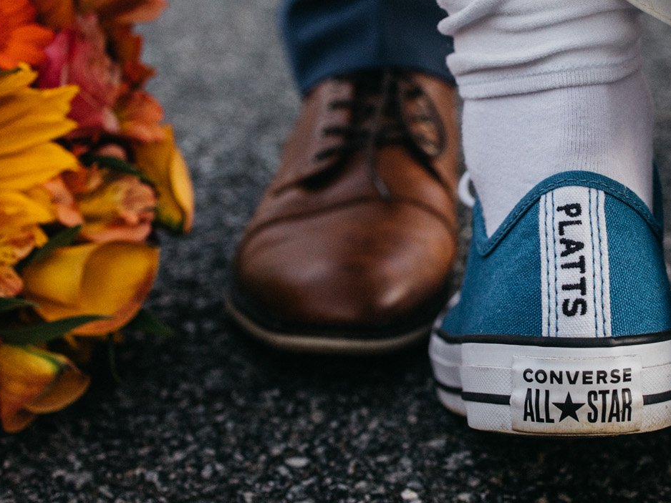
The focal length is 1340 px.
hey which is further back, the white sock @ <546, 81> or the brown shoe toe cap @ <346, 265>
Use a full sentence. Ranking the white sock @ <546, 81> and the brown shoe toe cap @ <346, 265> by depth, the farther comes out as the brown shoe toe cap.
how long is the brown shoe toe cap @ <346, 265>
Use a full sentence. In real life, the brown shoe toe cap @ <346, 265> is about 8.8 centimetres long.
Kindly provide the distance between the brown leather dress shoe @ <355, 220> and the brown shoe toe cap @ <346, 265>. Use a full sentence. The distance separating the brown leather dress shoe @ <355, 220> and the brown shoe toe cap @ <346, 265> is roughly 3.1 centimetres.
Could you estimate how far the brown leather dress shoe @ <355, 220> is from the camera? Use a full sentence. The z-distance from the camera to the brown leather dress shoe @ <355, 220> is 56.1 centimetres.
